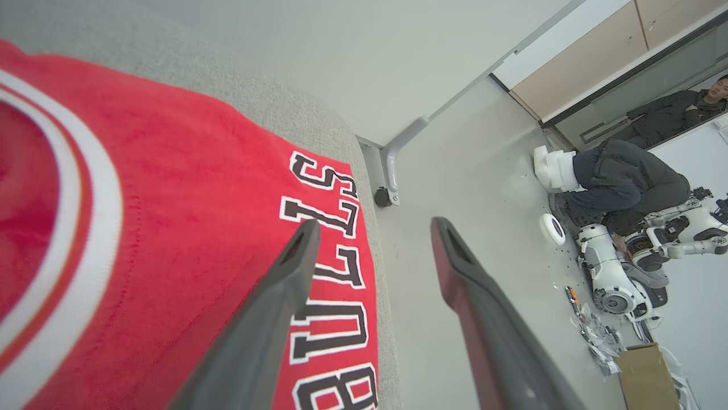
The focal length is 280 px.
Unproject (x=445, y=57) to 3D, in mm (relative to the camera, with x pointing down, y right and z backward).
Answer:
(-324, 189, -631)

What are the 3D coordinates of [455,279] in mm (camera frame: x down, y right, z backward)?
(23, 28, -83)

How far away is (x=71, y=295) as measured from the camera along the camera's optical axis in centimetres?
8.9

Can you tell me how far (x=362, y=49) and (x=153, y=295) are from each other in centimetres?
59.6

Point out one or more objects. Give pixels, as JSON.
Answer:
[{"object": "person", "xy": [619, 181]}, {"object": "black-and-white lettering", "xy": [354, 271]}, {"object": "cardboard box", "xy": [648, 370]}, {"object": "pale floor", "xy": [466, 170]}, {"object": "white machine", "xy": [608, 274]}]

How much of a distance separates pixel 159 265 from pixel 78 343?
3.4cm

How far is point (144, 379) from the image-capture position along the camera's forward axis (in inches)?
3.85

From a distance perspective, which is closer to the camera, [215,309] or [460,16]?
[215,309]

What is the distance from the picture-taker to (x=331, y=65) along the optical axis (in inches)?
23.84

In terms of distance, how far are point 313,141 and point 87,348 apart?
22.8 cm

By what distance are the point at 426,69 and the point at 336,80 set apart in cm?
21.0

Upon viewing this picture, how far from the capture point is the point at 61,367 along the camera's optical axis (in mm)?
82

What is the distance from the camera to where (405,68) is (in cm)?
64.0

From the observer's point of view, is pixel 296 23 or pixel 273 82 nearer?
pixel 273 82

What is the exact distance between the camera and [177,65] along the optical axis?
0.207 m

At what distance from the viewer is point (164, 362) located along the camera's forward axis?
0.103 meters

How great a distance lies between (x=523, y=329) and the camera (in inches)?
2.54

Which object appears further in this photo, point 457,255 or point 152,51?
point 152,51
